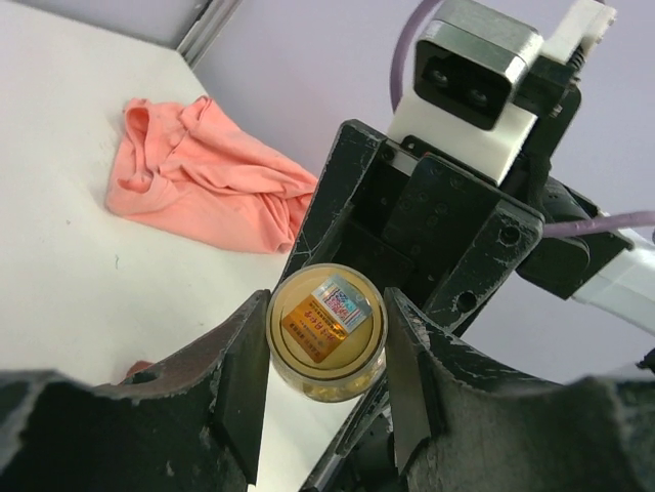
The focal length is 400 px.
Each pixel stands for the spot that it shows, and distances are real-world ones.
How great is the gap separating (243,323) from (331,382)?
3.6cm

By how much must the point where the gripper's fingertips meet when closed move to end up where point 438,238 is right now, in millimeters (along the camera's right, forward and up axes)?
(52, 40, 22)

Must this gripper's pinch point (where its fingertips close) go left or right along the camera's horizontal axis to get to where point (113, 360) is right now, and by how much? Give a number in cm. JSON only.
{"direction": "left", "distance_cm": 19.6}

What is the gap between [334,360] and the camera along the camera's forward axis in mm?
123

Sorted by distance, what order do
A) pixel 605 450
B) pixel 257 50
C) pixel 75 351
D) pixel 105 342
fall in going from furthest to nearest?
pixel 257 50 > pixel 105 342 > pixel 75 351 > pixel 605 450

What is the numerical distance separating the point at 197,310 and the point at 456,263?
1.183 feet

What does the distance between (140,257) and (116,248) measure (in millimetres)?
27

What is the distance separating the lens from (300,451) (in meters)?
0.44

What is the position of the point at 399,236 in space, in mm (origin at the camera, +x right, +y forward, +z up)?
(32, 197, 4)

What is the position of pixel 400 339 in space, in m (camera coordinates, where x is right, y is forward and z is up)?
(0.016, 0.097, -0.023)

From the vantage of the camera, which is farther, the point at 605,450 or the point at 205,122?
the point at 205,122

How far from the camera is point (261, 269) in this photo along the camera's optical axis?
1.913ft

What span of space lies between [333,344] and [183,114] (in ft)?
1.84

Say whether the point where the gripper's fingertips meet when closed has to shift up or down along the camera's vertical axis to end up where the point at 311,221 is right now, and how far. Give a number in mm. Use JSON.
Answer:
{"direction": "up", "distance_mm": 30}

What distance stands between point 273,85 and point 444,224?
674 millimetres

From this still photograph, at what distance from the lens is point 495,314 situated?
68.0 cm

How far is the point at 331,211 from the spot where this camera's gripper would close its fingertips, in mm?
49

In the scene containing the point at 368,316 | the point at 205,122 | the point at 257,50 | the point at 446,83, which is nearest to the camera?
the point at 368,316

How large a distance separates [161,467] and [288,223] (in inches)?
24.27

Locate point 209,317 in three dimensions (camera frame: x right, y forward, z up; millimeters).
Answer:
(-145, 463, -83)

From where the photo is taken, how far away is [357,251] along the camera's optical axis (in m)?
0.21

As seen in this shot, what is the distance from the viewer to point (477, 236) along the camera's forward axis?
166mm

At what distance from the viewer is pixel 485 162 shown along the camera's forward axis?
181mm

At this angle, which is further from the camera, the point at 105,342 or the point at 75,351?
the point at 105,342

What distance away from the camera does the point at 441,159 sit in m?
0.18

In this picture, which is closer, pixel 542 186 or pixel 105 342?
pixel 542 186

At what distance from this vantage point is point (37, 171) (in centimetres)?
40.5
